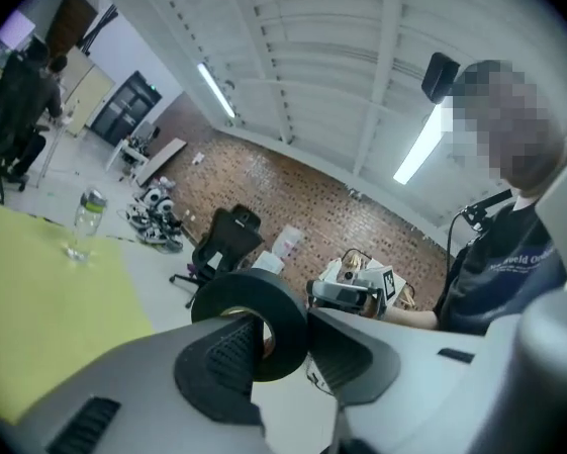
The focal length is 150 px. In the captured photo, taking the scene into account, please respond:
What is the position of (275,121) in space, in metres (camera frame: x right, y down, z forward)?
(-0.159, -2.097, 2.725)

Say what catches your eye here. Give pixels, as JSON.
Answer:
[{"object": "yellow table", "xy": [27, 296]}]

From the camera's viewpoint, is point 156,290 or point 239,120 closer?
point 156,290

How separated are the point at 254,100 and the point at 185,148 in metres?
2.50

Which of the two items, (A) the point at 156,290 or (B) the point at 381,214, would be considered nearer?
(A) the point at 156,290

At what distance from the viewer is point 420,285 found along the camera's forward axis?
5.616ft

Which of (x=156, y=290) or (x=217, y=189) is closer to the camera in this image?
(x=156, y=290)

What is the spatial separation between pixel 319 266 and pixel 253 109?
3270 mm

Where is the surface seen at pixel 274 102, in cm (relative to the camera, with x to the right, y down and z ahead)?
(-14.0, -194.3, 202.7)

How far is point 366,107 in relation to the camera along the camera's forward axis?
1415 mm

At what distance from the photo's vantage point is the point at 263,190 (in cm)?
270.1

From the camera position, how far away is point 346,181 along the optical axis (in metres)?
2.38

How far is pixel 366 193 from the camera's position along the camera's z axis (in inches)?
88.62

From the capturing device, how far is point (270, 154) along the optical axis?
9.497 ft

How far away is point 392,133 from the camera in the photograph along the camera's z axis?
4.922 ft

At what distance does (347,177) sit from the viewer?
7.847 feet

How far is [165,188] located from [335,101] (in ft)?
12.64

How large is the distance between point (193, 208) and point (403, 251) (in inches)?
154.23
